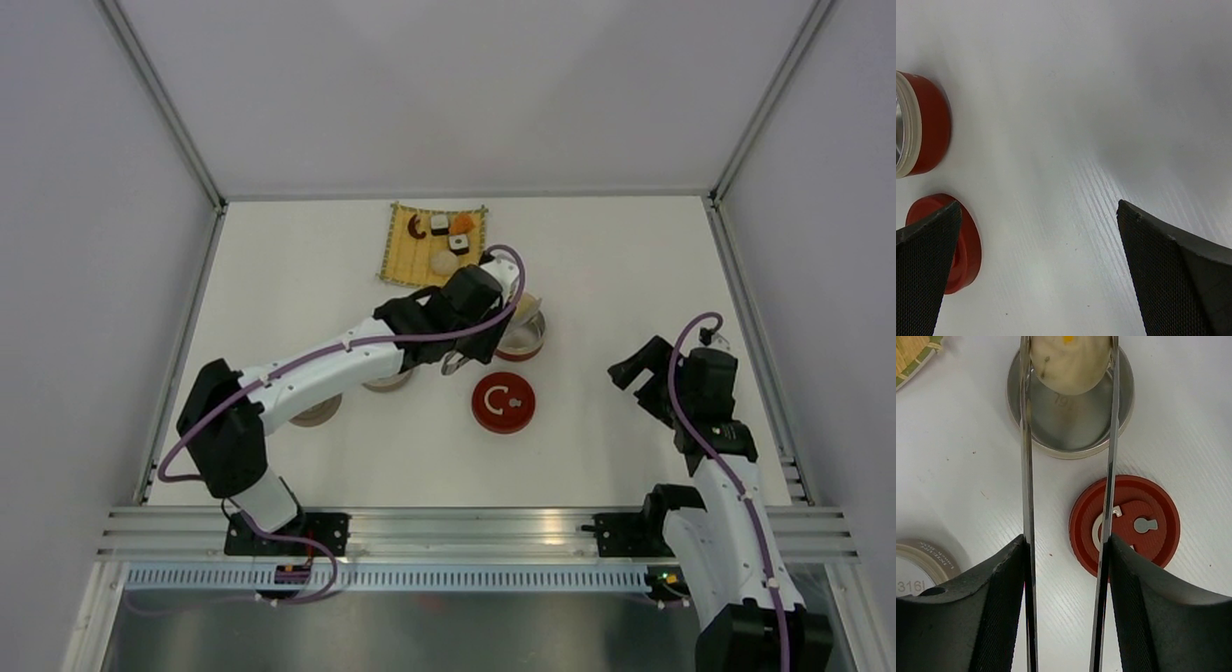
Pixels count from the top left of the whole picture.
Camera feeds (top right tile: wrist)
**Measure how far the lid near <970, 245> is from the gripper's fingertips. (Unit: centimeters) A rough figure will do. Answer in JSON.**
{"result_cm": 17}

**The gripper tips — how far from the red tin near <924, 123>? (Unit: centimeters) A rough figure will do. Answer in JSON.**
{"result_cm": 18}

